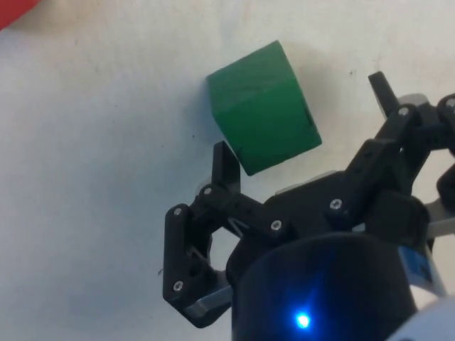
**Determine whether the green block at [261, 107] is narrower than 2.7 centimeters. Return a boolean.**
False

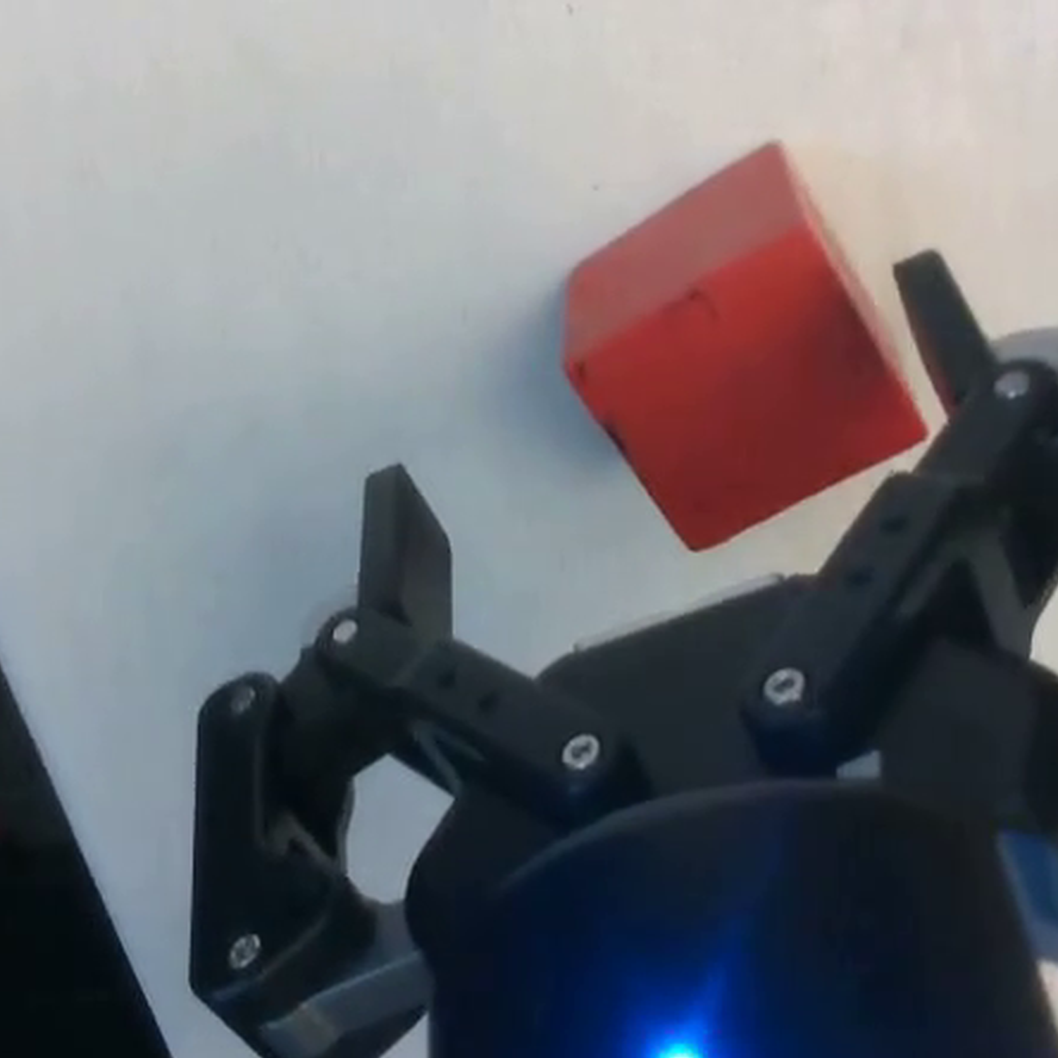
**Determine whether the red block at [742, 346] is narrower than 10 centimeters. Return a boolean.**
True

